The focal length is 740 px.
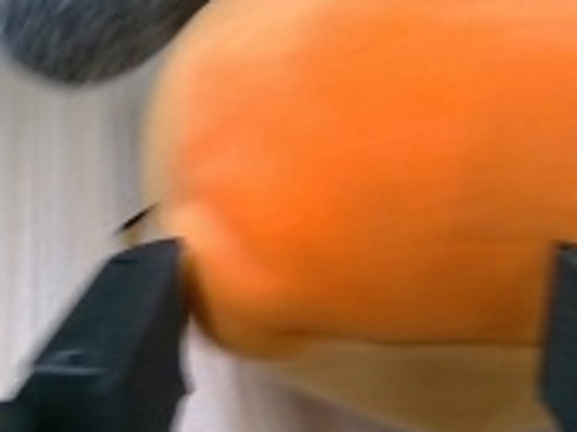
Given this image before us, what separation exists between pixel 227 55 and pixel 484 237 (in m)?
0.053

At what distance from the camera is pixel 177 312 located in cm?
9.3

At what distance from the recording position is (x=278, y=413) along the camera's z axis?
0.190 meters

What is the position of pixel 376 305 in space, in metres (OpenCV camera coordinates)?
(0.014, 0.014, 0.117)

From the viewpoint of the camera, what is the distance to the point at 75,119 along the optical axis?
0.868 ft

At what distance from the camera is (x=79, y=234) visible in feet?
0.756

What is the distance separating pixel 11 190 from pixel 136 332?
184 mm

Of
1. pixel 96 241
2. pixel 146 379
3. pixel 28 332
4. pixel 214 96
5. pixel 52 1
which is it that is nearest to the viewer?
pixel 146 379

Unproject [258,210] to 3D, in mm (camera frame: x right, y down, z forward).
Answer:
(-4, -1, 100)

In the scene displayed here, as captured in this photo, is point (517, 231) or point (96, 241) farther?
point (96, 241)

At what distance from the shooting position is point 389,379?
113mm

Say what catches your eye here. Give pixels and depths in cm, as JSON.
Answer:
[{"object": "orange plush toy", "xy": [490, 153], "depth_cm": 10.9}]

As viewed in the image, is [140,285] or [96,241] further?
[96,241]

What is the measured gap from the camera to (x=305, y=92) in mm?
117

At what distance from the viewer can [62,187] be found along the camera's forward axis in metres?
0.244

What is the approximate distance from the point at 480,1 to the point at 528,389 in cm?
6.3

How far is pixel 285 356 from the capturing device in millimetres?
105
